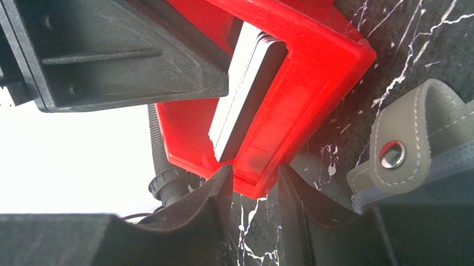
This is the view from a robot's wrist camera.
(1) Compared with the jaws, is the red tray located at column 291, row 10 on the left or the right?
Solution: Right
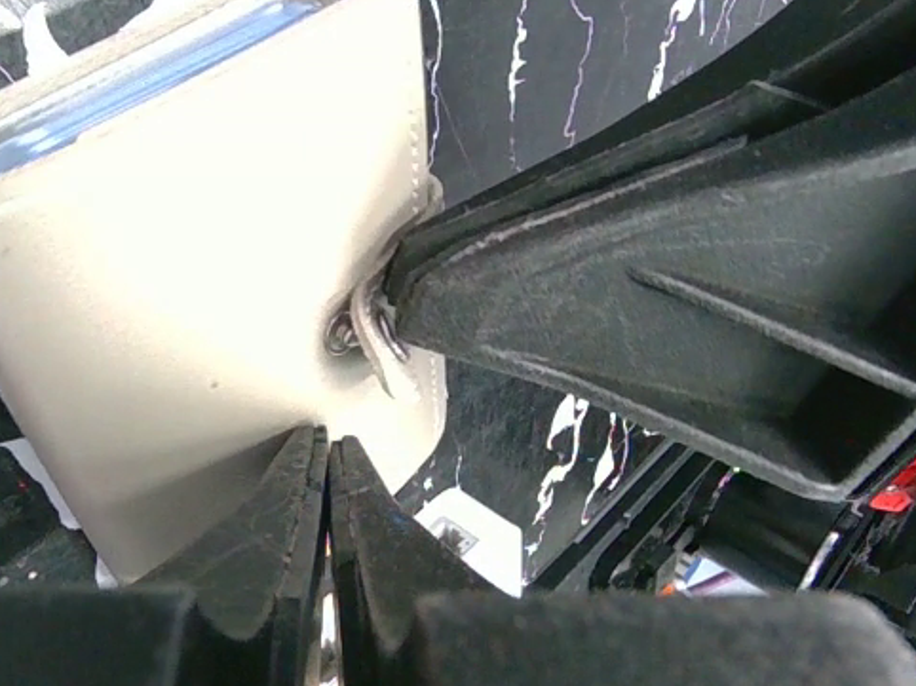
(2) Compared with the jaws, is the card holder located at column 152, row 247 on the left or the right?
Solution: Left
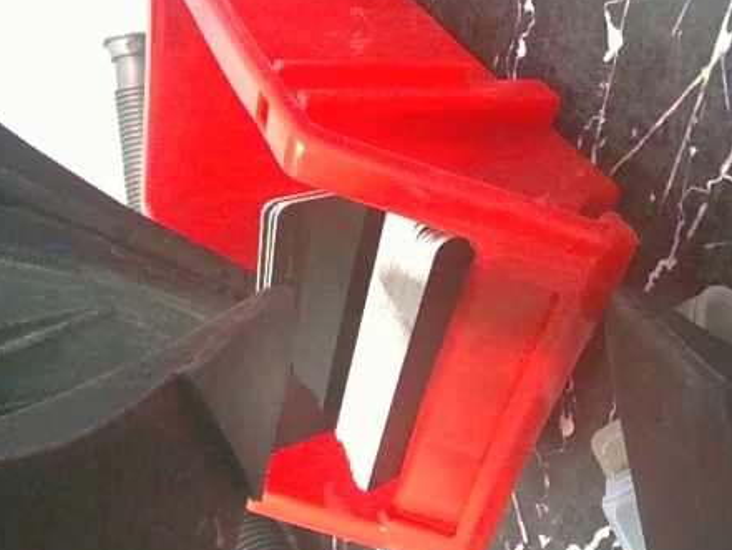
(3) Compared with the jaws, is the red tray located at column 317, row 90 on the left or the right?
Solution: Left
